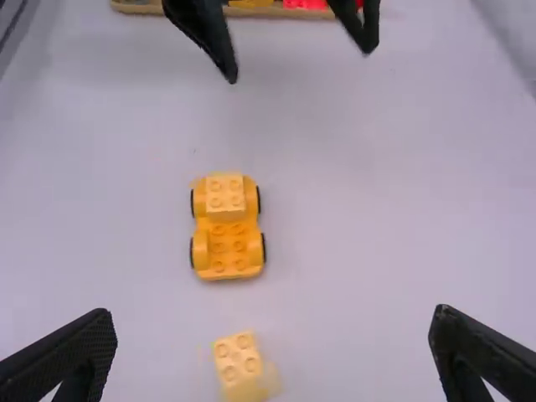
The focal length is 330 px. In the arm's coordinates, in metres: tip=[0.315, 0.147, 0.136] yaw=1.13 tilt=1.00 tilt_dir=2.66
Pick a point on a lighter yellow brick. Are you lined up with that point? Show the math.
Lighter yellow brick: at (224, 197)
Where the gripper would land if it went straight down: (257, 369)
Offset right in the picture ≈ -0.031 m
Offset up in the picture ≈ 0.126 m
Picture right, in the arm's axes = (cos(yaw), sin(yaw)) = (cos(1.13), sin(1.13)) = (0.427, 0.904)
Picture up, in the arm's axes = (-sin(yaw), cos(yaw)) = (-0.904, 0.427)
Move = offset right × picture right + offset up × picture up = -0.031 × (0.427, 0.904) + 0.126 × (-0.904, 0.427) = (-0.127, 0.026) m
New position = tip + move = (0.315, 0.147) + (-0.127, 0.026) = (0.188, 0.173) m
Distance to move = √((-0.127)² + 0.026²) = 0.130 m
Lined up (within 0.02 m)? 0.130 ≥ 0.02, so no
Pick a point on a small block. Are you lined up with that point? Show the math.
Small block: at (239, 361)
Where the gripper would land if it went straight down: (257, 369)
Offset right in the picture ≈ -0.013 m
Offset up in the picture ≈ 0.005 m
Picture right, in the arm's axes = (cos(yaw), sin(yaw)) = (cos(1.13), sin(1.13)) = (0.427, 0.904)
Picture up, in the arm's axes = (-sin(yaw), cos(yaw)) = (-0.904, 0.427)
Move = offset right × picture right + offset up × picture up = -0.013 × (0.427, 0.904) + 0.005 × (-0.904, 0.427) = (-0.010, -0.010) m
New position = tip + move = (0.315, 0.147) + (-0.010, -0.010) = (0.305, 0.137) m
Distance to move = √((-0.010)² + (-0.010)²) = 0.014 m
Lined up (within 0.02 m)? 0.014 < 0.02, so yes
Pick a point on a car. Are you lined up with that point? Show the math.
Car: at (228, 252)
Where the gripper would land if it went straight down: (257, 369)
Offset right in the picture ≈ -0.026 m
Offset up in the picture ≈ 0.085 m
Picture right, in the arm's axes = (cos(yaw), sin(yaw)) = (cos(1.13), sin(1.13)) = (0.427, 0.904)
Picture up, in the arm's axes = (-sin(yaw), cos(yaw)) = (-0.904, 0.427)
Move = offset right × picture right + offset up × picture up = -0.026 × (0.427, 0.904) + 0.085 × (-0.904, 0.427) = (-0.088, 0.013) m
New position = tip + move = (0.315, 0.147) + (-0.088, 0.013) = (0.227, 0.160) m
Distance to move = √((-0.088)² + 0.013²) = 0.089 m
Lined up (within 0.02 m)? 0.089 ≥ 0.02, so no
